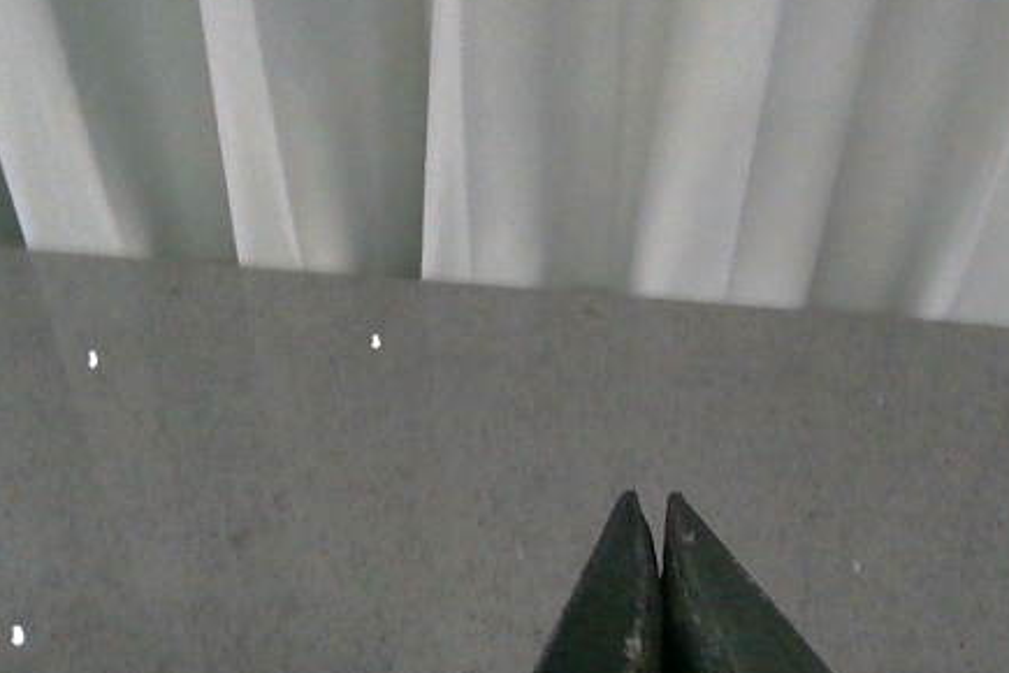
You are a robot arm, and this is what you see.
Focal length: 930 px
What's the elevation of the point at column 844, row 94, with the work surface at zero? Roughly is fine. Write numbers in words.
fifteen centimetres
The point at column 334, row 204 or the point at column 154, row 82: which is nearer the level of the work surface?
the point at column 334, row 204
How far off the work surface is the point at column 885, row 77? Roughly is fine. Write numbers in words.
sixteen centimetres
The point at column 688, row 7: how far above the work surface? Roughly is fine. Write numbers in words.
nineteen centimetres
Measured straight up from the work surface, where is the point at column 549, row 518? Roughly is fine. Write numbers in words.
zero centimetres
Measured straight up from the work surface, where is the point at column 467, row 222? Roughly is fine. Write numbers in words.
five centimetres
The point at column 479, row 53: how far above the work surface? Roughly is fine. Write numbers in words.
seventeen centimetres
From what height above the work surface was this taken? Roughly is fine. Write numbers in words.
thirty-three centimetres
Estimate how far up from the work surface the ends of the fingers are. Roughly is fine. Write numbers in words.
twenty-six centimetres
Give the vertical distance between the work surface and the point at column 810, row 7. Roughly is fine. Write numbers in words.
twenty centimetres
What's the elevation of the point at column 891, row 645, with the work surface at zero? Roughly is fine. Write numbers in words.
zero centimetres
